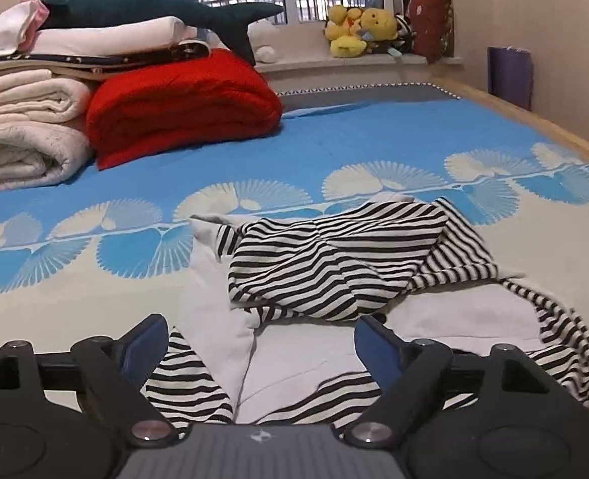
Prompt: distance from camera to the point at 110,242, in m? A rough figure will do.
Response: 0.65 m

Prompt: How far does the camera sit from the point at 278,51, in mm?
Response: 1480 mm

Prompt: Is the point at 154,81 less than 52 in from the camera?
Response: Yes

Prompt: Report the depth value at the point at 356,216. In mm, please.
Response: 584 mm

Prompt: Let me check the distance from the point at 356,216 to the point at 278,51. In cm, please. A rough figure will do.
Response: 120 cm

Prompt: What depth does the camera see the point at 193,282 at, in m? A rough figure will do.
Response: 0.54 m

